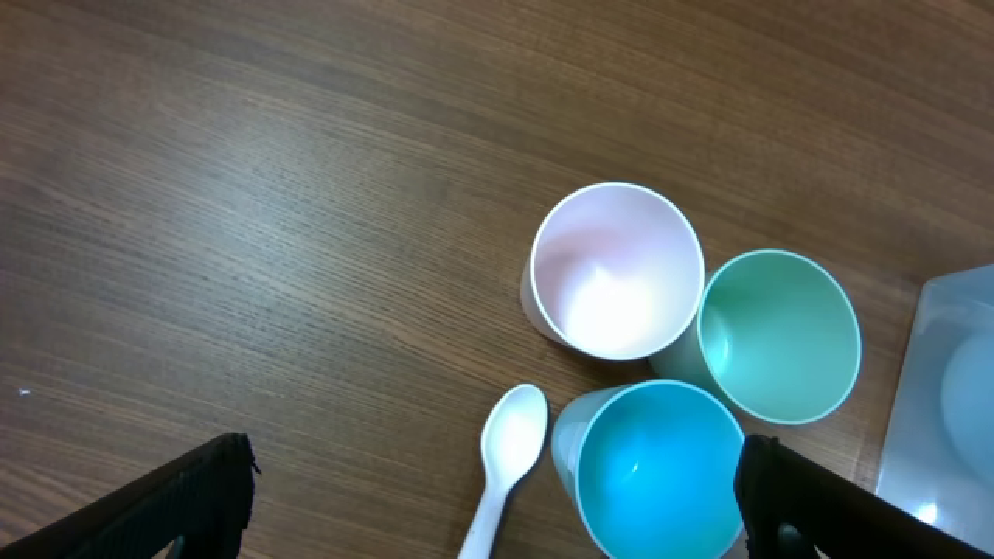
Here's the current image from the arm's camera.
Find: distance between gripper tips and the pink cup at [612, 280]. Tell me briefly. -> 20.8 cm away.
Could you estimate how far the green cup at [768, 350] is from the fingertips of the gripper? Answer in a sentence. -> That's about 22.2 cm.
